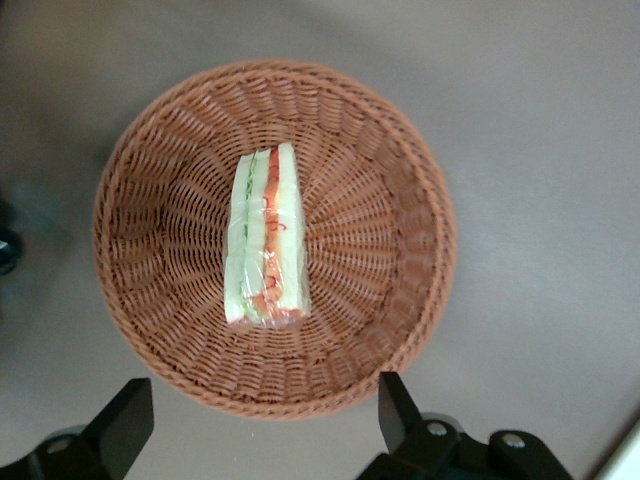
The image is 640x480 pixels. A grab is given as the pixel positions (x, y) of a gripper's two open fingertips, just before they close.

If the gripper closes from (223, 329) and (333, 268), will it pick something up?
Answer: Yes

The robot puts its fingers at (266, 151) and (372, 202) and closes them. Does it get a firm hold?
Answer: No

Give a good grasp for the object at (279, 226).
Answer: [[208, 255], [324, 310]]

